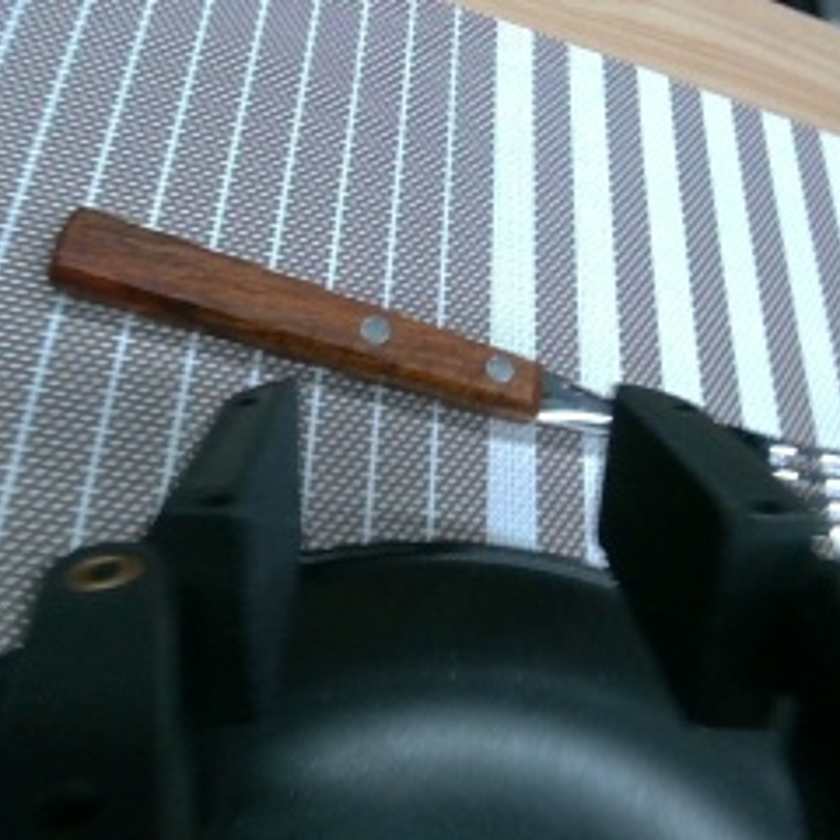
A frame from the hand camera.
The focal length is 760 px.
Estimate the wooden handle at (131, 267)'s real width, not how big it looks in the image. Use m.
0.015 m
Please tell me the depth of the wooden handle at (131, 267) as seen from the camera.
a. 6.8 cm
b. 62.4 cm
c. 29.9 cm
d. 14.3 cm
d
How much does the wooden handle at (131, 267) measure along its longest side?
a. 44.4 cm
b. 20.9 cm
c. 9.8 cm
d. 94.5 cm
c
